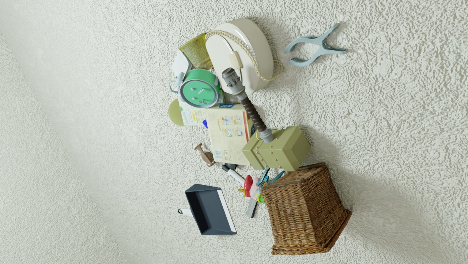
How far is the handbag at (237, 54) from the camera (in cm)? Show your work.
Opposite edges: (225, 22), (253, 92)
True size: about 21.8 cm
Size in the image = sqrt((253 - 225)^2 + (92 - 22)^2) = 75 px
Focal length: about 340 px
Distance from the camera = focal length * true size / size in the image = 340 * 21.8 / 75 = 98.8 cm
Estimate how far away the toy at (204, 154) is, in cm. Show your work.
Opposite edges: (197, 144), (213, 164)
True size: about 10.0 cm
Size in the image = sqrt((213 - 197)^2 + (164 - 144)^2) = 26 px
Distance from the camera = focal length * true size / size in the image = 340 * 10.0 / 26 = 130.8 cm
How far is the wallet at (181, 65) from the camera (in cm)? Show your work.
Opposite edges: (177, 52), (191, 68)
True size: about 7.6 cm
Size in the image = sqrt((191 - 177)^2 + (68 - 52)^2) = 21 px
Distance from the camera = focal length * true size / size in the image = 340 * 7.6 / 21 = 123.0 cm
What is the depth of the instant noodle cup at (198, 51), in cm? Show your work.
Opposite edges: (191, 39), (209, 69)
True size: about 11.3 cm
Size in the image = sqrt((209 - 191)^2 + (69 - 39)^2) = 35 px
Distance from the camera = focal length * true size / size in the image = 340 * 11.3 / 35 = 109.8 cm
